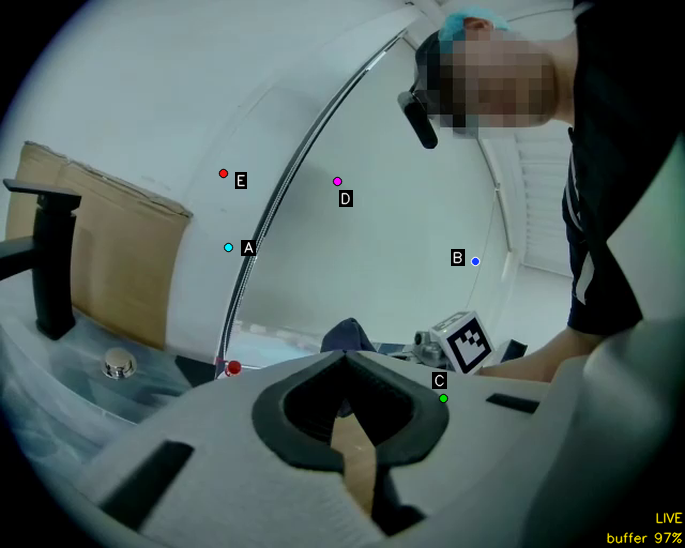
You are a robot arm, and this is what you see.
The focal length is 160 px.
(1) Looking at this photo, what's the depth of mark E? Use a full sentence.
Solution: Mark E lies at roughly 17.9 cm from the camera.
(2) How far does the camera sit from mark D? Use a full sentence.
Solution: The distance between the camera and mark D comes out to 48.5 cm.
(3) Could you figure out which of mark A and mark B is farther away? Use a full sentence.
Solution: Comparing how far mark A and mark B are from the camera, the farther is mark B.
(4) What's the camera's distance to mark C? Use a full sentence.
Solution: Mark C has a depth from the camera of 5.0 cm.
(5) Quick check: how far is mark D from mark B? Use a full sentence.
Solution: A straight line from mark D to mark B would be 141.7 cm long.
